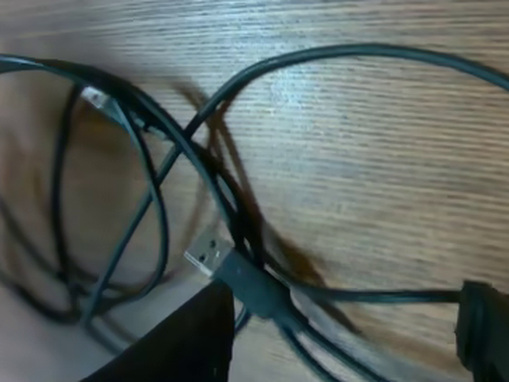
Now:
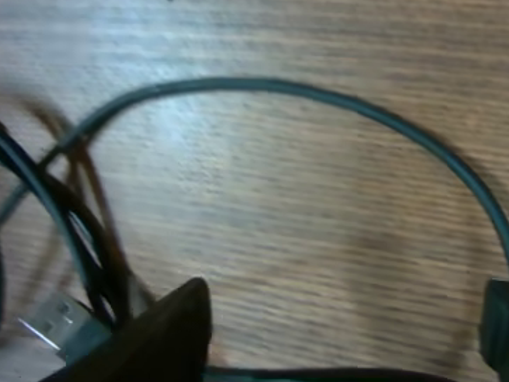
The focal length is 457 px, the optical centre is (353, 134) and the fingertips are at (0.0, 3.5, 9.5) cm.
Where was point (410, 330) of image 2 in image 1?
out of view
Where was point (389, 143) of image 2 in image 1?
[485, 95]
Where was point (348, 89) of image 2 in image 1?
[444, 47]
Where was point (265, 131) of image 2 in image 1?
[369, 91]
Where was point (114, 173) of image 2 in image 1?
[244, 137]
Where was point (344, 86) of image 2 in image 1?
[439, 45]
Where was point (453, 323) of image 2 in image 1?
out of view
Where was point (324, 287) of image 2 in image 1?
[429, 229]
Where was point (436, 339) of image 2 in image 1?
out of view
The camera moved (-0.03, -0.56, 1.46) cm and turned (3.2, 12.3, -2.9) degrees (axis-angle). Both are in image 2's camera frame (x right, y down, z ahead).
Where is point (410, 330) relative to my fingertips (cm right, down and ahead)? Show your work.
In image 1: out of view, so can't triangulate
Depth ≈ 13.1 cm
Right of the camera = (x - centre x) * depth / focal length = (410 - 353) * 13.1 / 457 = 1.6 cm
Down from the camera = (y - centre y) * depth / focal length = (330 - 134) * 13.1 / 457 = 5.6 cm
From the fingertips = (right, down, depth) - fingertips = (1.6, 5.6, 13.1) - (0.0, 3.5, 9.5) = (1.6, 2.1, 3.6) cm
Between the fingers? no
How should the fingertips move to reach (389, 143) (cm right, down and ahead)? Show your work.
In image 1: (485, 95)
Lens distortion: small, but the shift is too small to rely on once the turn is undone
Depth ≈ 13.2 cm
Right of the camera = (x - centre x) * depth / focal length = (389 - 353) * 13.2 / 457 = 1.0 cm
Down from the camera = (y - centre y) * depth / focal length = (143 - 134) * 13.2 / 457 = 0.3 cm
From the fingertips = (right, down, depth) - fingertips = (1.0, 0.3, 13.2) - (0.0, 3.5, 9.5) = (1.0, -3.2, 3.7) cm
Between the fingers? no
